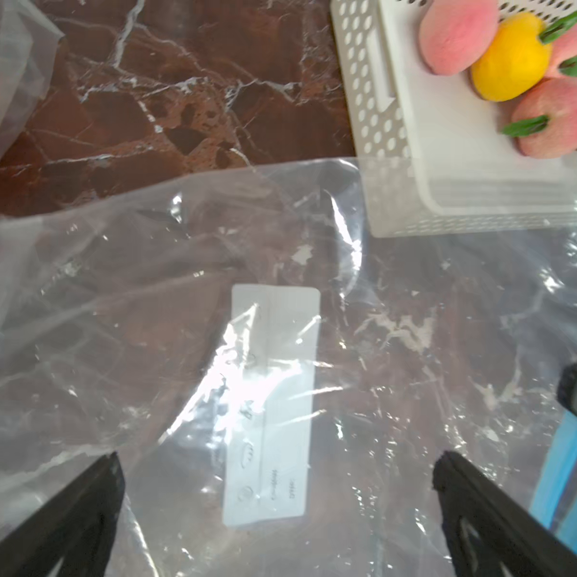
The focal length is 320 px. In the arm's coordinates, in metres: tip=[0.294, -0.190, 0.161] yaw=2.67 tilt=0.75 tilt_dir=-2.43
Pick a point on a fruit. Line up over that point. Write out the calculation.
Fruit: at (459, 25)
Where the gripper would land: (210, 406)
Error right in the image ≈ 0.212 m
Error up in the image ≈ 0.326 m
Image right, in the arm's axes = (cos(yaw), sin(yaw)) = (cos(2.67), sin(2.67)) = (-0.891, 0.454)
Image up, in the arm's axes = (-sin(yaw), cos(yaw)) = (-0.454, -0.891)
Move = error right · image right + error up · image up = 0.212 · (-0.891, 0.454) + 0.326 · (-0.454, -0.891) = (-0.337, -0.194) m
Target = tip + move = (0.294, -0.190) + (-0.337, -0.194) = (-0.043, -0.384) m
Distance to move = √((-0.337)² + (-0.194)²) = 0.389 m
Lined up already (within 0.02 m)? 0.389 ≥ 0.02, so no
